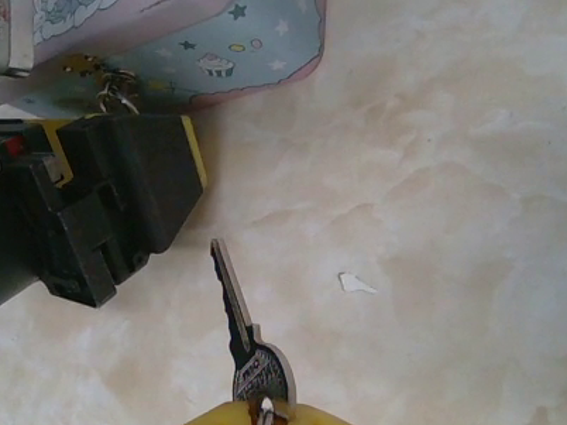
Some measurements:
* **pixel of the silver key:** (251, 333)
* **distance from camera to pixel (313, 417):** 8.4 centimetres
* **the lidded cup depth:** not visible
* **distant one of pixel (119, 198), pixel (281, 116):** pixel (281, 116)
